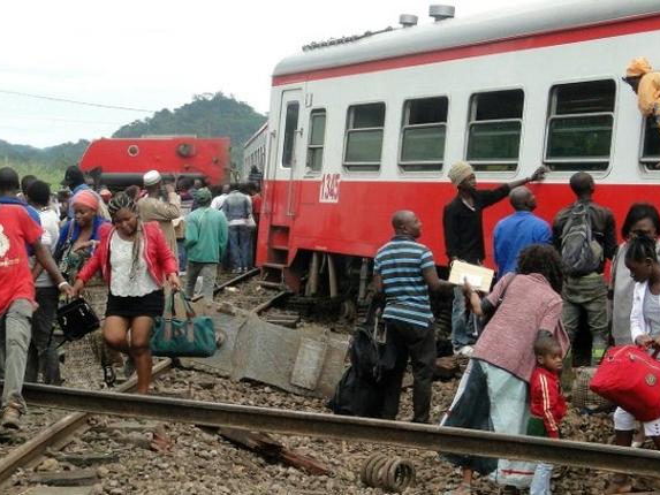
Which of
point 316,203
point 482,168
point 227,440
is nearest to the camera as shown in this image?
point 227,440

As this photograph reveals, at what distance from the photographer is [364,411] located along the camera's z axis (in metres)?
9.36

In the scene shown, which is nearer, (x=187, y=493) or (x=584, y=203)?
(x=187, y=493)

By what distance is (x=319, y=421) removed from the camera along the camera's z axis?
23.5 feet

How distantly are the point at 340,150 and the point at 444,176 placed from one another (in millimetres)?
2372

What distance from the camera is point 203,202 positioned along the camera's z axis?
1474 cm

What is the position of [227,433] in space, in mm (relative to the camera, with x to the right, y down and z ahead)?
(-667, 1211, 8362)

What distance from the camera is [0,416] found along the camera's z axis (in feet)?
26.3

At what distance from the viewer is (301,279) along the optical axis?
1605 centimetres

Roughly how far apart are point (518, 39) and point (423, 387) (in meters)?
3.58

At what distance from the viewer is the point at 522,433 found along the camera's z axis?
23.3 feet

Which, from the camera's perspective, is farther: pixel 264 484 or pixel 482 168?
pixel 482 168

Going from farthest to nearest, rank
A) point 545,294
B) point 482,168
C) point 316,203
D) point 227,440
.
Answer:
point 316,203 → point 482,168 → point 227,440 → point 545,294

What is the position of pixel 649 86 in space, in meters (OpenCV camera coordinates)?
(2.34, -1.18, 9.33)

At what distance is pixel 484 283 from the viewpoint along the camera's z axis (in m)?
8.05

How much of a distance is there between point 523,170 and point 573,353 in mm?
1614

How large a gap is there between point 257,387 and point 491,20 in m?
3.92

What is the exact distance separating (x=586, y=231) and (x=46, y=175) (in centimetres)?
5912

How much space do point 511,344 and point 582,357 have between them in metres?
4.04

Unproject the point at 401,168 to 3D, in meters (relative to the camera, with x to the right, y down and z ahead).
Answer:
(0.72, -0.80, 12.91)

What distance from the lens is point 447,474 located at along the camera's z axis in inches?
318

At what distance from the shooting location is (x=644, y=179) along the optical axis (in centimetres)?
961

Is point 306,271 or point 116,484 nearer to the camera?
point 116,484
